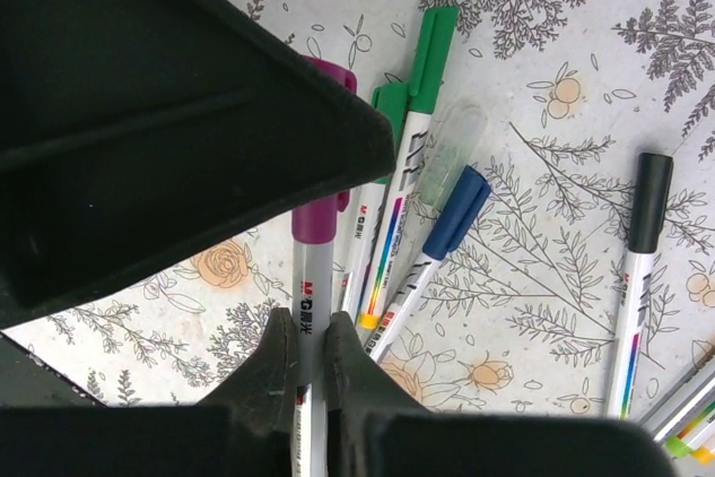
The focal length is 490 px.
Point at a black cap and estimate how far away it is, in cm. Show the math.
Location: (653, 175)
Endpoints: (641, 252), (657, 155)
Size in the image = sqrt((657 - 641)**2 + (252 - 155)**2) = 98 px
Real size ~ 4.0 cm
Depth = focal length * real size / size in the image = 490 * 4.0 / 98 = 20.0 cm
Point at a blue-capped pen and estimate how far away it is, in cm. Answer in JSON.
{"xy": [470, 191], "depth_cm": 20.5}
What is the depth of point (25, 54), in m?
0.072
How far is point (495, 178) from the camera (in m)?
0.212
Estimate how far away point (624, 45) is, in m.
0.191
